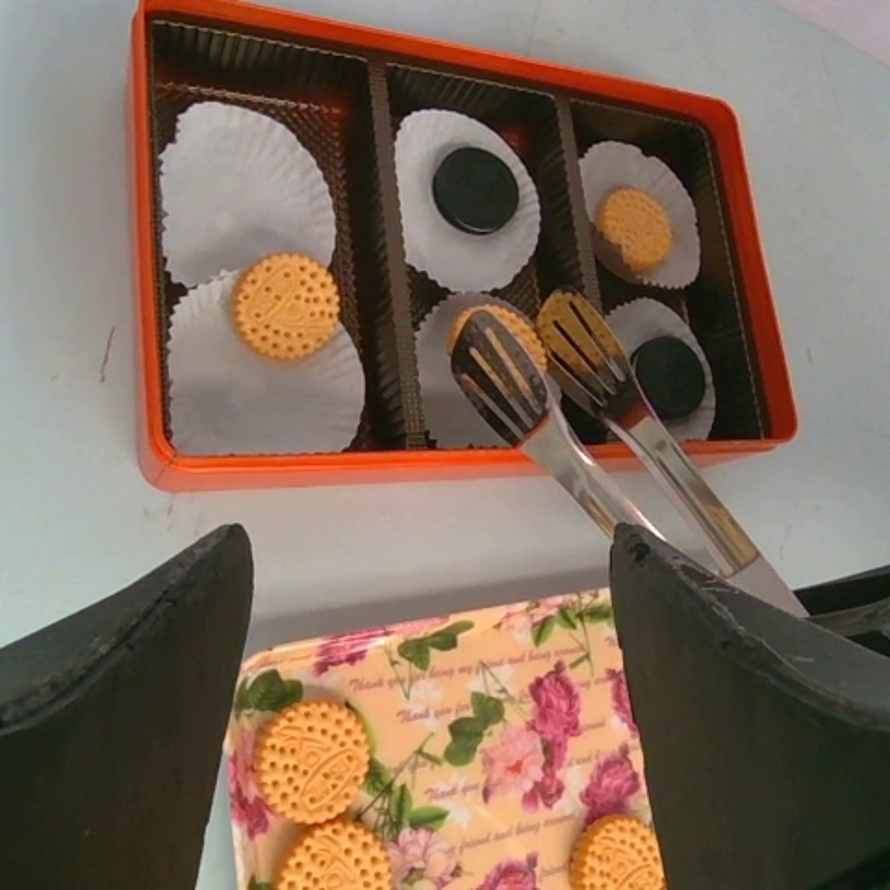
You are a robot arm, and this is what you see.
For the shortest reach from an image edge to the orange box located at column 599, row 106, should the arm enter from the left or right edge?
Right.
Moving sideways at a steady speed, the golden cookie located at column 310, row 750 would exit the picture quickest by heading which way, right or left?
Left.
